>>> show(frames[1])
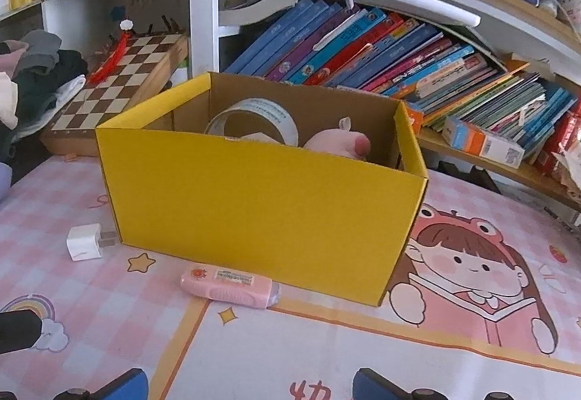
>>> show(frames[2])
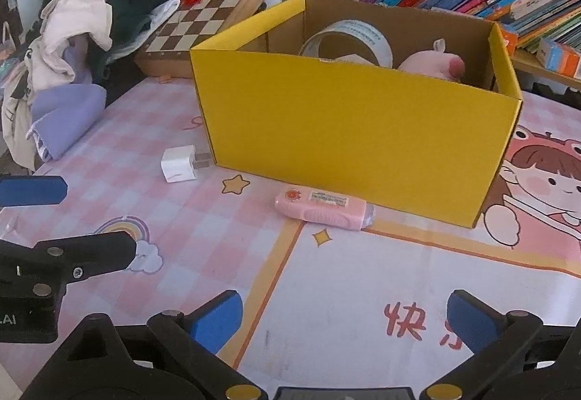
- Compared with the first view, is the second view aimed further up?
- no
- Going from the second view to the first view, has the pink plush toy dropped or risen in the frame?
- dropped
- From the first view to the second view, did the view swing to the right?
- no
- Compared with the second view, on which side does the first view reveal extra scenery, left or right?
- right
